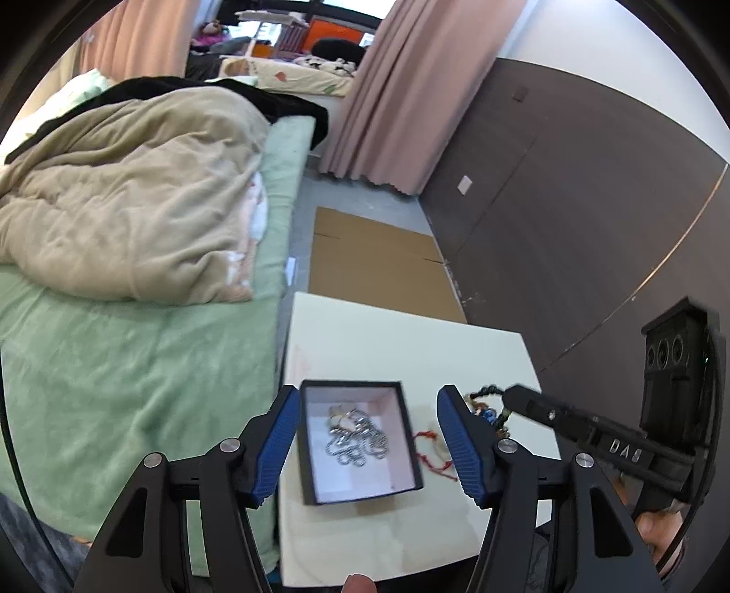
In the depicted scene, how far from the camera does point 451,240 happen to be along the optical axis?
1396 mm

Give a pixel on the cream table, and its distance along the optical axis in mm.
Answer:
(388, 338), 398 mm

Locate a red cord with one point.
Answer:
(431,456)

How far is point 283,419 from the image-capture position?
94 mm

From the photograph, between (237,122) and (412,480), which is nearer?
(412,480)

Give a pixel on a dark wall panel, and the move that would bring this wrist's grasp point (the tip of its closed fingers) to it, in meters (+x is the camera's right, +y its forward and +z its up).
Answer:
[570, 205], offset (0.692, 0.584, 0.413)

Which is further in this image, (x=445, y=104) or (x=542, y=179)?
(x=445, y=104)

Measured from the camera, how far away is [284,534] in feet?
0.655

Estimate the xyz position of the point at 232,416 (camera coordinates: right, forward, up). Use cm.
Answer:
(-14.2, 25.9, -10.4)

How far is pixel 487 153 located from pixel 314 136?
85.8 centimetres

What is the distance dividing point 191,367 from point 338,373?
0.581 feet

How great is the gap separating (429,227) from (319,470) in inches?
62.64

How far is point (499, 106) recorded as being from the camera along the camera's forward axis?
40.55 inches

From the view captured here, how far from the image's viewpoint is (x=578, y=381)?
2.103 feet

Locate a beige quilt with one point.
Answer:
[128,205]

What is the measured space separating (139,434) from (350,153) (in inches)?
63.60

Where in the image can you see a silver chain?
[356, 440]

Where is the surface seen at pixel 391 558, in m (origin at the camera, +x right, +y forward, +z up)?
(0.025, 0.212, -0.252)

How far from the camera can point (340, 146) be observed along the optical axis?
1377mm

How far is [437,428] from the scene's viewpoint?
336 mm

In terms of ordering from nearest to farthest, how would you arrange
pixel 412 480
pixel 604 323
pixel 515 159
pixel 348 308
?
1. pixel 412 480
2. pixel 348 308
3. pixel 604 323
4. pixel 515 159

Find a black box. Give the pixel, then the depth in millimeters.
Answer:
[351,384], 274 millimeters

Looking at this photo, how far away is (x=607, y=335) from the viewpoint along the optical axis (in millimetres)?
573
